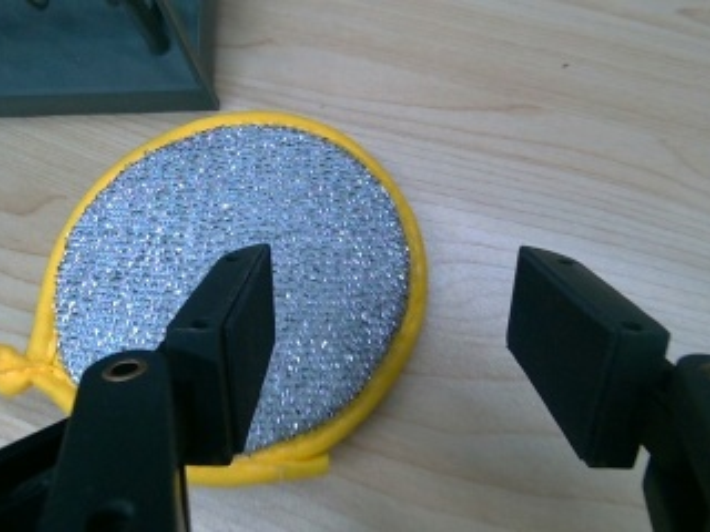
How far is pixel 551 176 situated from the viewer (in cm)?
17.4

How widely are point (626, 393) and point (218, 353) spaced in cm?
6.2

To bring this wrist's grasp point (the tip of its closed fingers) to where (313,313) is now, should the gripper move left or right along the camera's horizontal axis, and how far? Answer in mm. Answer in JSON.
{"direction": "left", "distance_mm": 20}

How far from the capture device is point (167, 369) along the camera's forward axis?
0.07 meters

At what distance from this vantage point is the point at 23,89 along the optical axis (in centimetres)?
19.4

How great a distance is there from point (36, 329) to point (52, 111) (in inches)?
4.21

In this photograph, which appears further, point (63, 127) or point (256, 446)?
point (63, 127)

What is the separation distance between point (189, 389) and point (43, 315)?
10.3 centimetres

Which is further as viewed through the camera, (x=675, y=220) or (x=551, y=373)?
(x=675, y=220)

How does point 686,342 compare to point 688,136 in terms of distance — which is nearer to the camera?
point 686,342

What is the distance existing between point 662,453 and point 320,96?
0.17m

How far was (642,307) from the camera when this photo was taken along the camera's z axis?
6.12 inches

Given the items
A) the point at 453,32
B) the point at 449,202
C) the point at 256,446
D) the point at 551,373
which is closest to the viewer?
the point at 551,373

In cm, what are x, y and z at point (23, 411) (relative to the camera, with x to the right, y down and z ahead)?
(-11.3, 4.9, 16.2)

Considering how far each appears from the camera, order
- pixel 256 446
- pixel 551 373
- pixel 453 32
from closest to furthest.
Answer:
pixel 551 373, pixel 256 446, pixel 453 32

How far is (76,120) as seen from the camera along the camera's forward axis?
203mm

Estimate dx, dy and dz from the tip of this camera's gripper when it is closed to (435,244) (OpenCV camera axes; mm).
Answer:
(20, -14, 56)

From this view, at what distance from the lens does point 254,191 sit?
15.0 cm

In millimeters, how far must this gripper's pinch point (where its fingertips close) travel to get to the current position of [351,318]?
27

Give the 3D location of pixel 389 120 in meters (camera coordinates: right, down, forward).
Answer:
(0.013, -0.057, 0.188)

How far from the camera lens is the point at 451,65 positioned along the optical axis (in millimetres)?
194

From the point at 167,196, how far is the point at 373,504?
0.374 ft

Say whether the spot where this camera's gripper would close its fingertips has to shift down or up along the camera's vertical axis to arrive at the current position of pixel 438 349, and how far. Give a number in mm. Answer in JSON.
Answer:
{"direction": "down", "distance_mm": 21}

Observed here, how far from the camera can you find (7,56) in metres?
0.20

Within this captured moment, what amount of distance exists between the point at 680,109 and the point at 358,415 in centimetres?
16.2

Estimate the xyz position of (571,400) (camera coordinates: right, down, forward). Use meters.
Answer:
(0.037, 0.023, 0.082)

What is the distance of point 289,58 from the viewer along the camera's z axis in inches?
7.97
